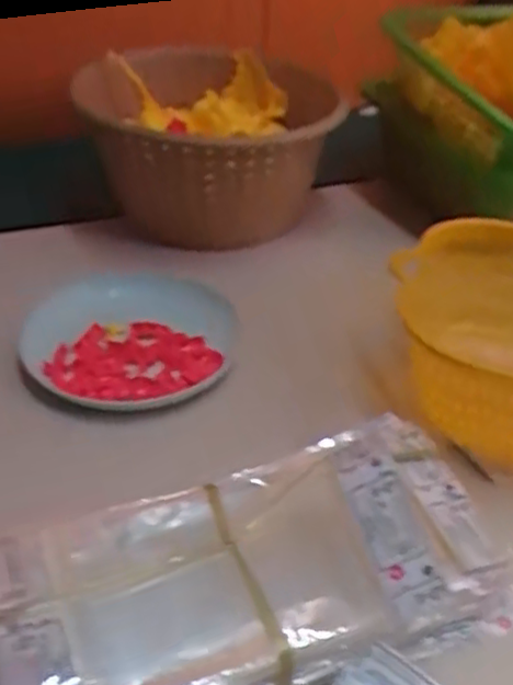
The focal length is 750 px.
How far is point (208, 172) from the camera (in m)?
0.580
